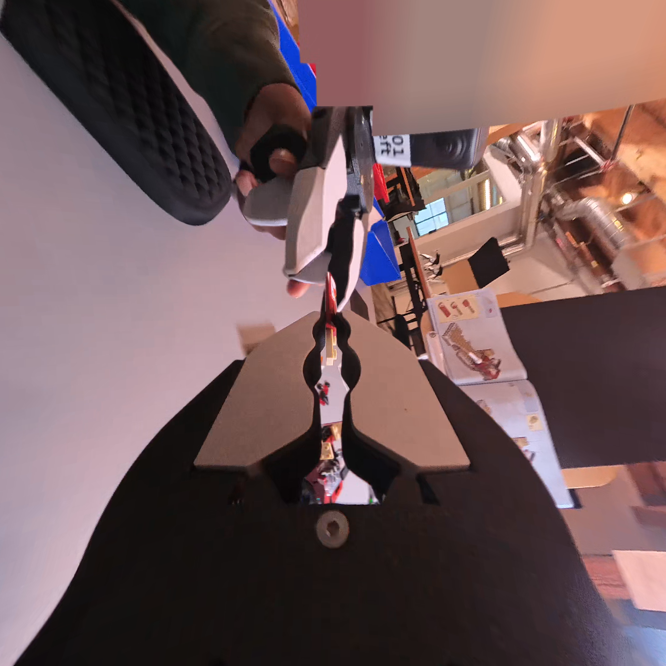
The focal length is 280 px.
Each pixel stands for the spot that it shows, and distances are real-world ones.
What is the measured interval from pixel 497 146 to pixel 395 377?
21.088 ft

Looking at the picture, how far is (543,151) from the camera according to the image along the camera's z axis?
3.658 metres

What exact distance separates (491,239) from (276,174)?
7.372 feet

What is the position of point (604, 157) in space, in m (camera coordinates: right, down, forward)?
(3.147, -2.033, 3.240)

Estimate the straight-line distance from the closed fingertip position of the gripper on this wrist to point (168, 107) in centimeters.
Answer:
27.2

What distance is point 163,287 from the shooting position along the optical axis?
0.729 feet

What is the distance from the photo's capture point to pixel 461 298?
561 millimetres

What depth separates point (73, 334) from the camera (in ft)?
0.527

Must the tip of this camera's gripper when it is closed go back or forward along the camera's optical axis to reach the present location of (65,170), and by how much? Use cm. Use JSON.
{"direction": "forward", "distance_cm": 3.7}

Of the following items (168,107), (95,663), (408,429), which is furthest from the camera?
(168,107)

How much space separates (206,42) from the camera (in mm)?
207

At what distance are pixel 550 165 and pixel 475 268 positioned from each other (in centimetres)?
325.1

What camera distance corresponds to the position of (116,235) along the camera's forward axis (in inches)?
7.85

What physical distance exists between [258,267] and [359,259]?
17.9 centimetres

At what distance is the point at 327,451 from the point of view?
271 millimetres

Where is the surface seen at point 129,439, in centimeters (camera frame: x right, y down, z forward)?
(-12.5, 6.5, 17.1)

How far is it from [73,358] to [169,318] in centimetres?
6.9

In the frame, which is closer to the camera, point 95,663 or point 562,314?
point 95,663

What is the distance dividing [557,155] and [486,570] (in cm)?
555.8

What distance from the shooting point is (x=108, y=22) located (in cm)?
22.0

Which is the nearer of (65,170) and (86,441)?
(86,441)

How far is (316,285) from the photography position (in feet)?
1.650

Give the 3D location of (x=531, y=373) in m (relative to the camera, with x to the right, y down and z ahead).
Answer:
(0.344, 0.070, 0.485)

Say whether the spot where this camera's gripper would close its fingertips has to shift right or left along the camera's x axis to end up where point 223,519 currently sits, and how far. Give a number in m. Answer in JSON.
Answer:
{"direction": "left", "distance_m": 0.019}

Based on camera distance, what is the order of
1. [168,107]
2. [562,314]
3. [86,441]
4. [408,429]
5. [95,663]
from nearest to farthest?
[95,663]
[408,429]
[86,441]
[168,107]
[562,314]

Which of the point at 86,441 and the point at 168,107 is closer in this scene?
the point at 86,441

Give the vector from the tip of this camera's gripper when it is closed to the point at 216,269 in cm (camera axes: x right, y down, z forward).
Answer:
(-11.7, -5.6, 13.7)
